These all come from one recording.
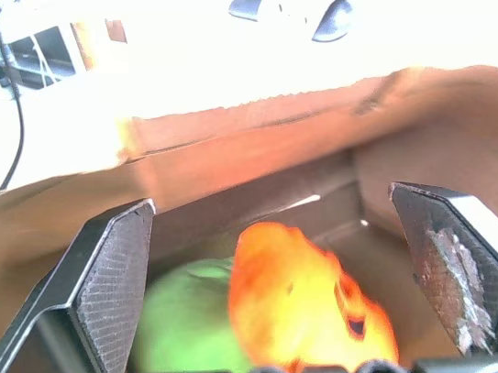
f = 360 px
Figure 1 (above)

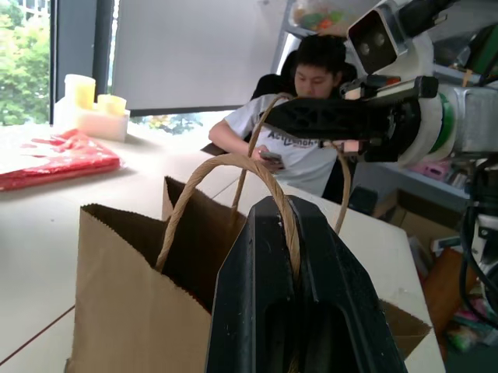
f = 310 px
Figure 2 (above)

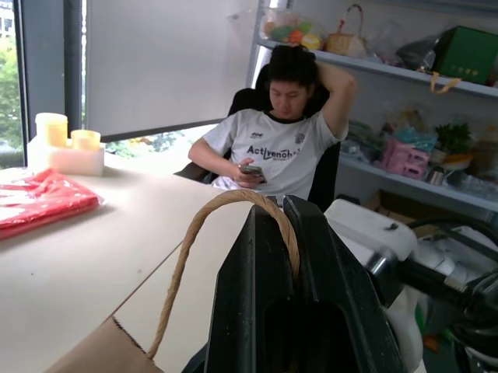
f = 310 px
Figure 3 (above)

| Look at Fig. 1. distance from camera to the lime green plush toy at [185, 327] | 6.8 in |
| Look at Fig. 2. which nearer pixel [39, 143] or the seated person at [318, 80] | pixel [39, 143] |
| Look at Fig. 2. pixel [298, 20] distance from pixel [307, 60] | 22.3 in |
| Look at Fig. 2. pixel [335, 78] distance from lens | 42.0 in |
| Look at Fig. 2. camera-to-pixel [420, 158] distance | 9.2 in |
